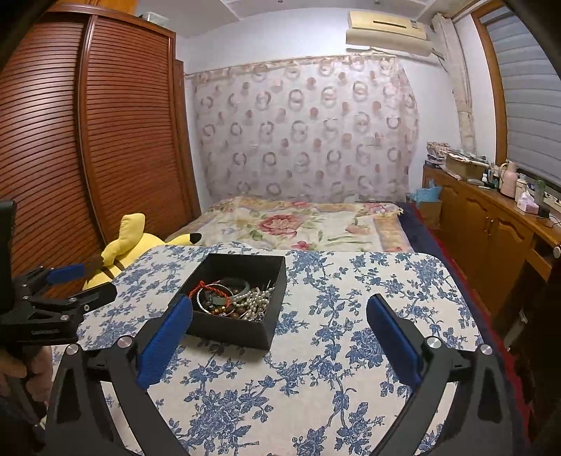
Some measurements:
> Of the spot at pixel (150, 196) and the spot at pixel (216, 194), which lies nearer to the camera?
The spot at pixel (150, 196)
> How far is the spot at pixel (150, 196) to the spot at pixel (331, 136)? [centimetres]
~167cm
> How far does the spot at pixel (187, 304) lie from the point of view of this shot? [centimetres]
~9cm
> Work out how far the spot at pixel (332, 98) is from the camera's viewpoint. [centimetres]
~172cm
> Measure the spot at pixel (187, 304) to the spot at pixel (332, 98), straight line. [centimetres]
~219cm
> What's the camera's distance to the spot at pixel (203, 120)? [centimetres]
~202cm
